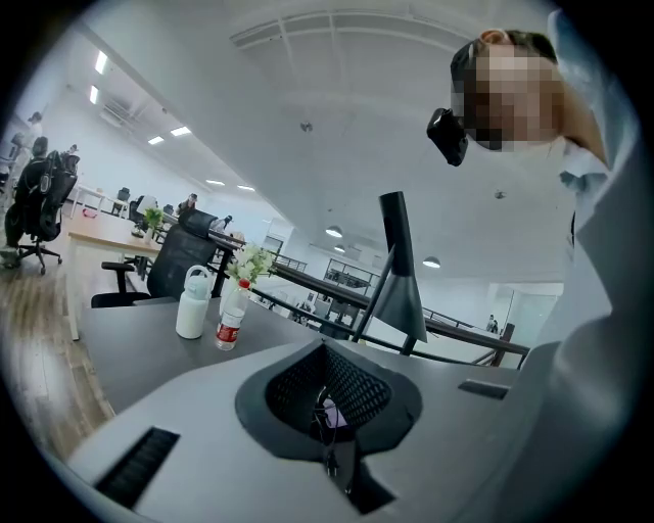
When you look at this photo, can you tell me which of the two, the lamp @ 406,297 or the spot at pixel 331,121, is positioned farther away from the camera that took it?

the spot at pixel 331,121

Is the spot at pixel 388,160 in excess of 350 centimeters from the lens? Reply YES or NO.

NO

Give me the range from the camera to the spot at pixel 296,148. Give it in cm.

291.3 centimeters

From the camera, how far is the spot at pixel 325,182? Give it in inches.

152.1 inches

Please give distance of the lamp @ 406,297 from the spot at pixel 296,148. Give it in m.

3.770 meters

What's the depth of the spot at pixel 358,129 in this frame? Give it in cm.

215.6 centimeters

